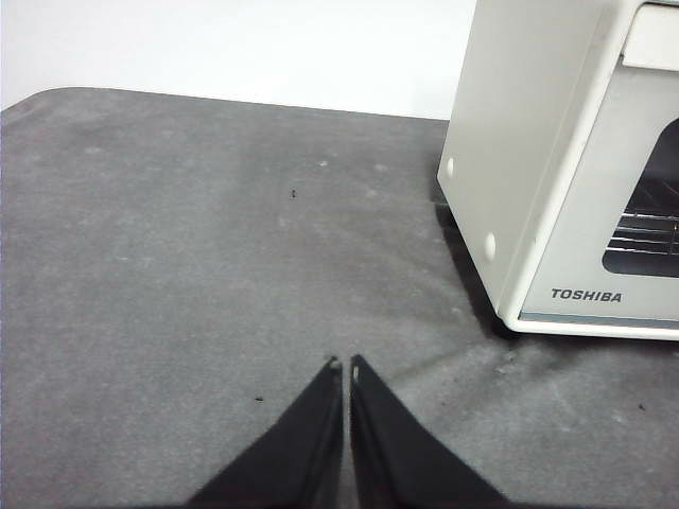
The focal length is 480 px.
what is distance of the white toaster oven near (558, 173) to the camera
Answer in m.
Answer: 0.230
